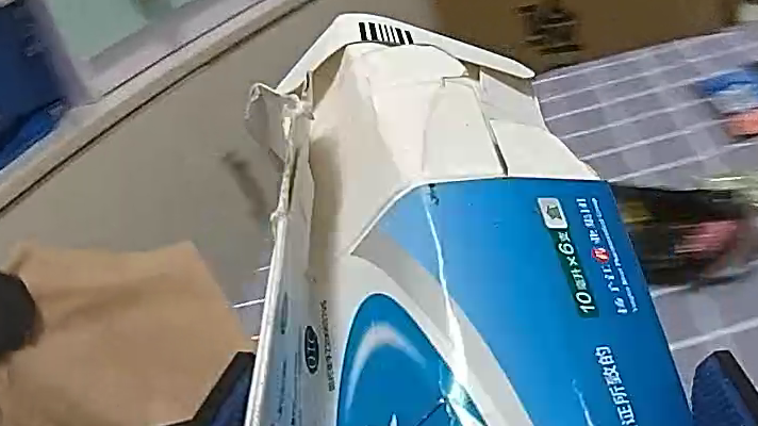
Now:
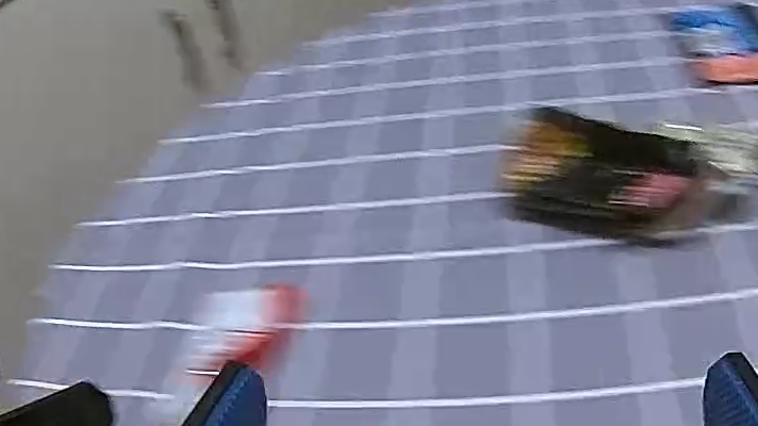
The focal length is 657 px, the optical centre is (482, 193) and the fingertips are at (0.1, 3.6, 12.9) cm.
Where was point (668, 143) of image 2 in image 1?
[713, 194]
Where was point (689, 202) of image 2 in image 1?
[741, 241]
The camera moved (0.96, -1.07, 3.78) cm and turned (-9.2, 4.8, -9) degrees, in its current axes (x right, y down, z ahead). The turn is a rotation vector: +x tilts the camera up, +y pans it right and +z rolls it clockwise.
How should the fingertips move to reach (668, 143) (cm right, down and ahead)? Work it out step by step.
In image 1: (713, 194)
Lens distortion: too large to triangulate
Depth ≈ 25.0 cm
Right of the camera ≈ 7.3 cm
Down from the camera ≈ -2.0 cm
From the fingertips = (right, down, depth) − fingertips = (7.3, -2.0, 25.0) − (0.1, 3.6, 12.9) = (7.2, -5.6, 12.1) cm
Would closing now pinch that exact spot? no
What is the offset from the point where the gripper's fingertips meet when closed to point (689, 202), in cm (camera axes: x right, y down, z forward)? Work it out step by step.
In image 1: (741, 241)
Lens distortion: too large to triangulate
Depth ≈ 23.8 cm
Right of the camera ≈ 7.8 cm
Down from the camera ≈ 0.4 cm
From the fingertips = (right, down, depth) − fingertips = (7.8, 0.4, 23.8) − (0.1, 3.6, 12.9) = (7.7, -3.2, 10.9) cm
Would closing now pinch that exact spot? no
